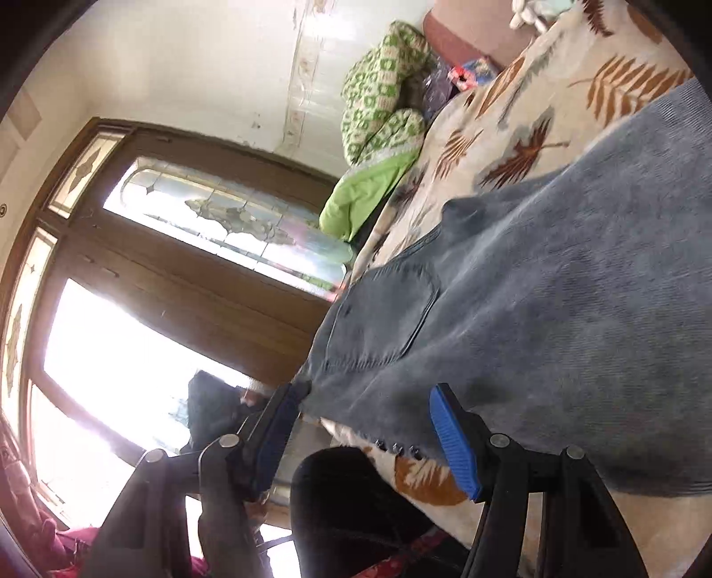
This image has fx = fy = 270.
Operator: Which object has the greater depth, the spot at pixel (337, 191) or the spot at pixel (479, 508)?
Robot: The spot at pixel (337, 191).
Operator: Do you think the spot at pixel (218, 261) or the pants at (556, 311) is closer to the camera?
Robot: The pants at (556, 311).
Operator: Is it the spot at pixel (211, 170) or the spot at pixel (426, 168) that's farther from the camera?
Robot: The spot at pixel (211, 170).
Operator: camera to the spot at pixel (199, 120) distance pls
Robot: 1020 mm.
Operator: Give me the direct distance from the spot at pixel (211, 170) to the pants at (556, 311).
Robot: 1484 mm.
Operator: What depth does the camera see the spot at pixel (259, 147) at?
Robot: 1167 mm.
